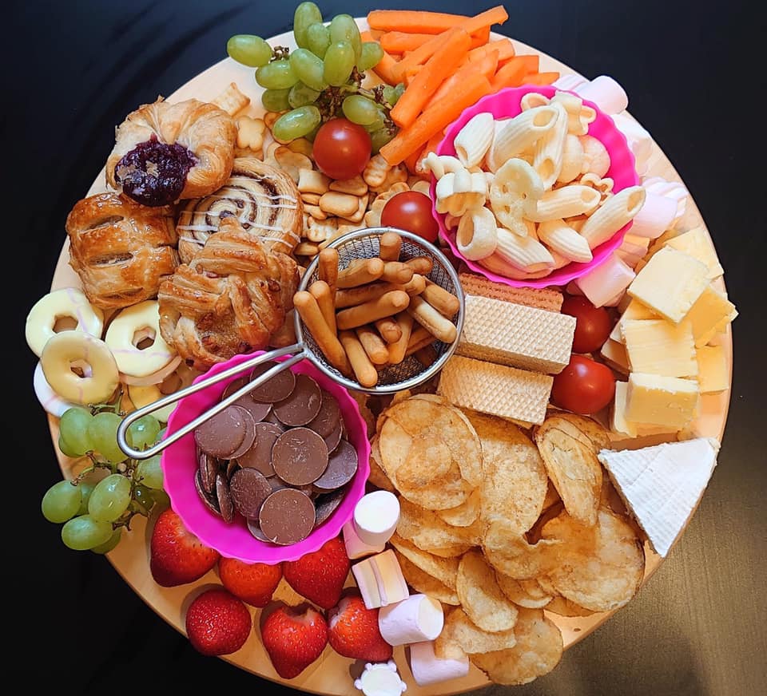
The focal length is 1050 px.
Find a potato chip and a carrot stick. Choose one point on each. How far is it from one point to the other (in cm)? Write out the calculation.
Potato chip: pixel (596, 560), depth ≈ 46.3 cm
Carrot stick: pixel (434, 120), depth ≈ 50.0 cm
Offset in the image plane ≈ 21.5 cm
Depth offset = 50.0 − 46.3 = 3.7 cm
Total distance = √(offset in the image plane² + depth offset²) = √(21.5² + 3.7²) = 21.8 cm
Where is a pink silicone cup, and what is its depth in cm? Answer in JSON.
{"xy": [237, 530], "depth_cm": 45.7}
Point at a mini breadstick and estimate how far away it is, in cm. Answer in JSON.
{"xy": [321, 331], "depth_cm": 44.1}
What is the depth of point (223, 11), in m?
0.598
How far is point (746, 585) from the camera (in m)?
0.554
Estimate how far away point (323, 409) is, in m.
0.461
